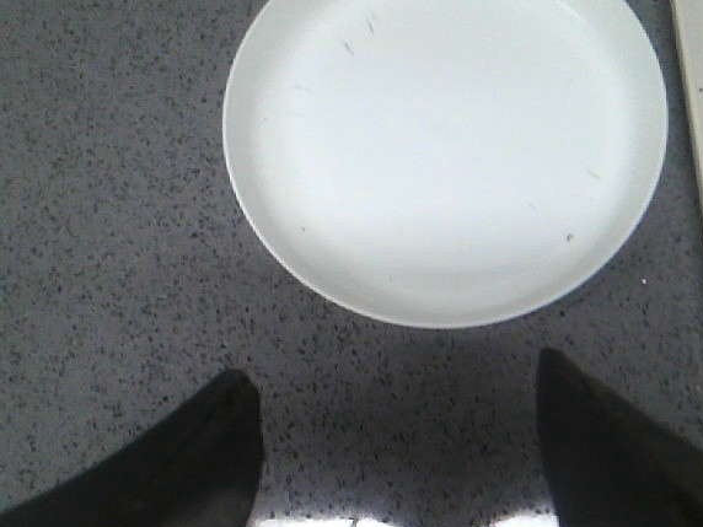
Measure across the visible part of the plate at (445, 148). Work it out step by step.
Actual size ≈ 17.3 cm
Opposite edges: (226, 164), (661, 164)
Size in the image = 661 − 226 = 435 px
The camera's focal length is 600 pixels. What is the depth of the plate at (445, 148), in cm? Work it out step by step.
Depth = focal length × actual size ÷ size in the image = 600 × 17.3 ÷ 435 = 23.9 cm
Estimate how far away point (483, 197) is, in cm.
25.5
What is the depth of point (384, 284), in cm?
24.5
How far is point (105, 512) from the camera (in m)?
0.07
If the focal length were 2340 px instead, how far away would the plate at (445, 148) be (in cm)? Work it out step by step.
Depth = focal length × actual size ÷ size in the image = 2340 × 17.3 ÷ 435 = 93.1 cm
